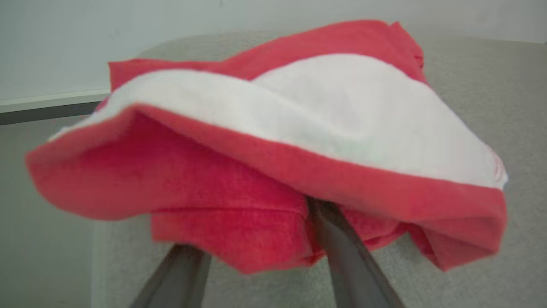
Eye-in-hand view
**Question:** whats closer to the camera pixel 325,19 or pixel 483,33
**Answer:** Pixel 325,19

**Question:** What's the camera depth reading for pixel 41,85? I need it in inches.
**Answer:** 16.7 inches

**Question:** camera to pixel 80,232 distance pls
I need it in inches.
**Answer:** 15.9 inches

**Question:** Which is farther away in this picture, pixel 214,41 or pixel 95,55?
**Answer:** Pixel 95,55

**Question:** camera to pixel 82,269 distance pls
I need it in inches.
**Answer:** 14.9 inches

